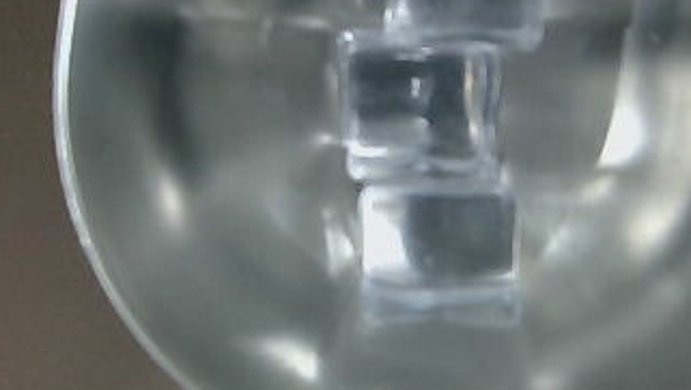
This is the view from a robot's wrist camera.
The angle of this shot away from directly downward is 16°.
